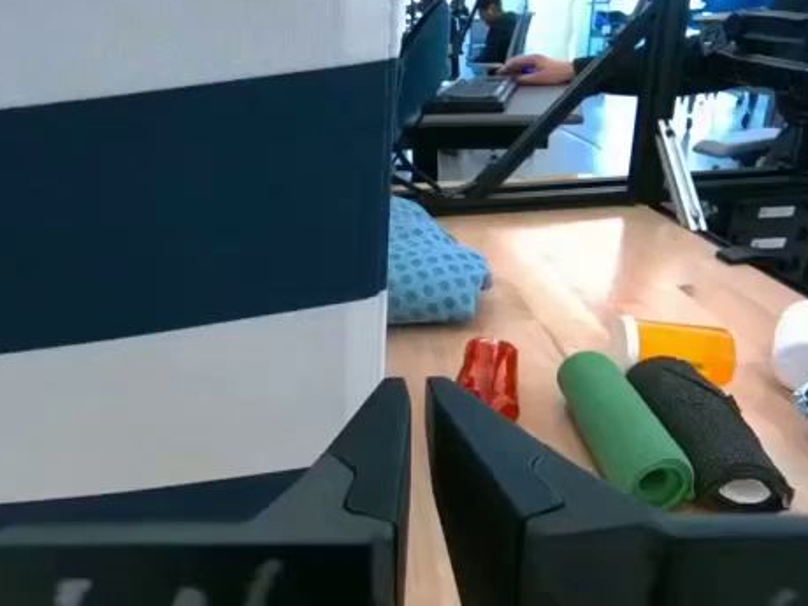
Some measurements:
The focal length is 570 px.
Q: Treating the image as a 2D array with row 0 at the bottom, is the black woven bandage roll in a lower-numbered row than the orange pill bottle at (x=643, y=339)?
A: yes
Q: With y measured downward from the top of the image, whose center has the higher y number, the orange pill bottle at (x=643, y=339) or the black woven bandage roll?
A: the black woven bandage roll
